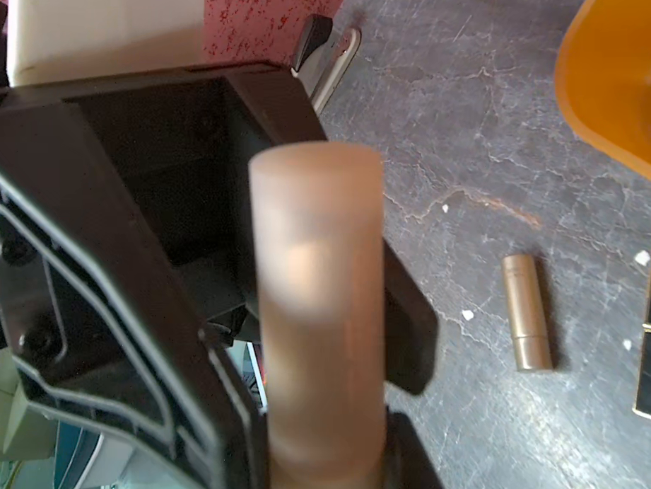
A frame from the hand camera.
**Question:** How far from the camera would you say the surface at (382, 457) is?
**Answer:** 87 mm.

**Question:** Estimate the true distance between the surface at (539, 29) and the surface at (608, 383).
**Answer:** 229 mm.

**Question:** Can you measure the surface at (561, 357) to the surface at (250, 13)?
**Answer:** 537 mm.

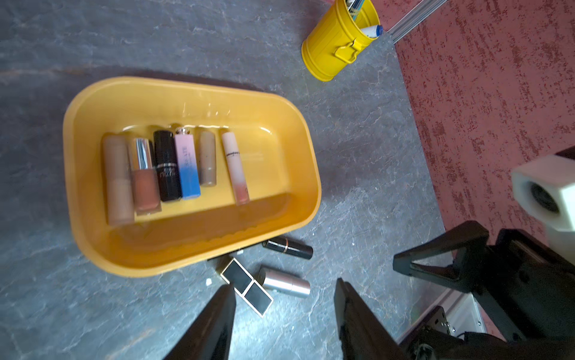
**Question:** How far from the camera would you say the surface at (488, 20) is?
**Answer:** 518 mm.

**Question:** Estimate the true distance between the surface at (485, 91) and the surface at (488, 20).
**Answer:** 165 mm.

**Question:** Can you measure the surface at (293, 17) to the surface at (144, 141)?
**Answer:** 382 mm.

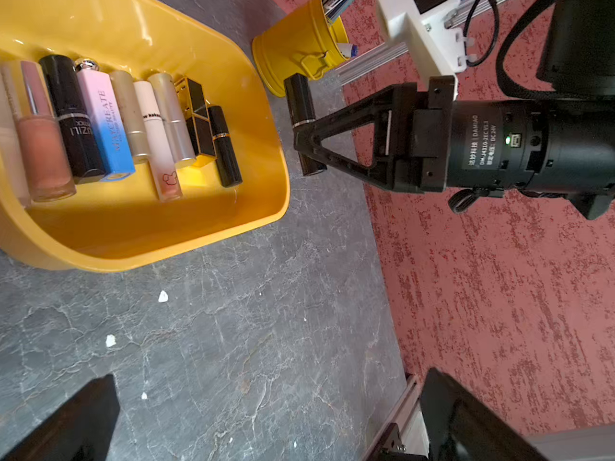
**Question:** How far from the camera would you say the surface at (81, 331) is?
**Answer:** 187 mm.

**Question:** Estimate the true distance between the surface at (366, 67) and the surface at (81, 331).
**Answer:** 874 mm.

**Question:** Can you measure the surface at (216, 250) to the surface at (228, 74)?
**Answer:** 164 mm.

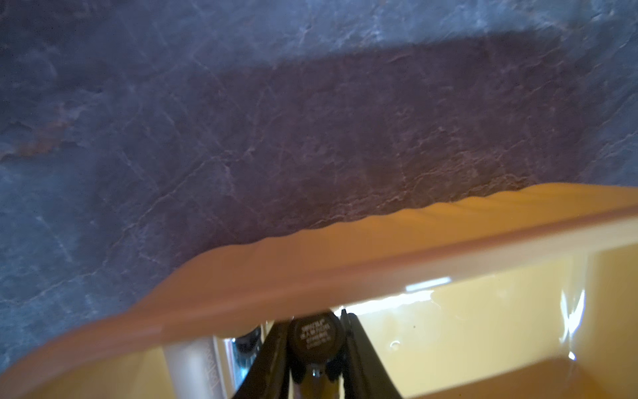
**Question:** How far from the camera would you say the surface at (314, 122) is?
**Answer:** 99 mm.

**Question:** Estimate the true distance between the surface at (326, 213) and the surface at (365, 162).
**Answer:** 29 mm.

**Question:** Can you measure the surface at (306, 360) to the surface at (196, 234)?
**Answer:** 70 mm.

